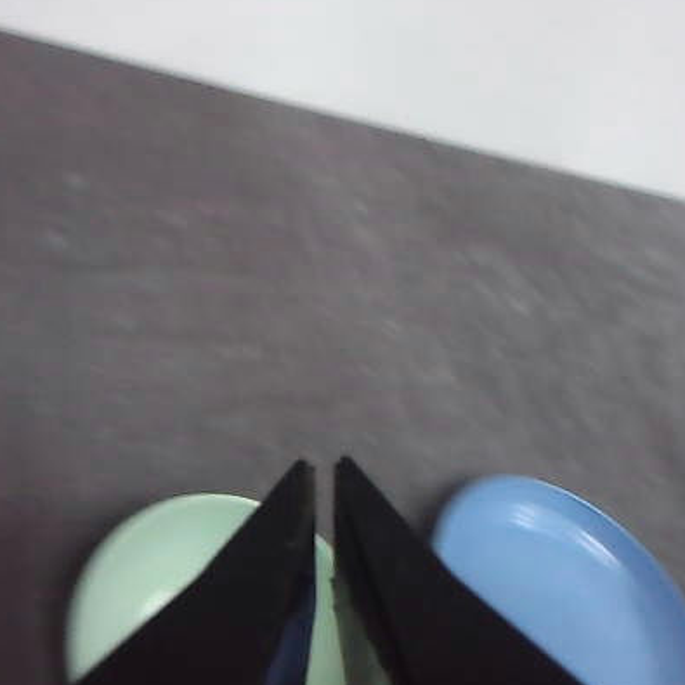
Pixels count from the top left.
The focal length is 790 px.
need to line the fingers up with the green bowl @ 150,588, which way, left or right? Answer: left
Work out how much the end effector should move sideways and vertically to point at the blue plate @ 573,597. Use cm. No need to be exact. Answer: right 16 and down 29
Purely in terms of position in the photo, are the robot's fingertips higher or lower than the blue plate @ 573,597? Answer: higher
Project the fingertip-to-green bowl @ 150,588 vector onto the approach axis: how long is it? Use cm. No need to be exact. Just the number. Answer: 19
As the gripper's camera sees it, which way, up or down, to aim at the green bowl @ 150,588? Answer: down
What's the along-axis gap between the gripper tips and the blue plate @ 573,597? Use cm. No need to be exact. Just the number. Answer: 30
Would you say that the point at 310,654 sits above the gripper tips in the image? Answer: no
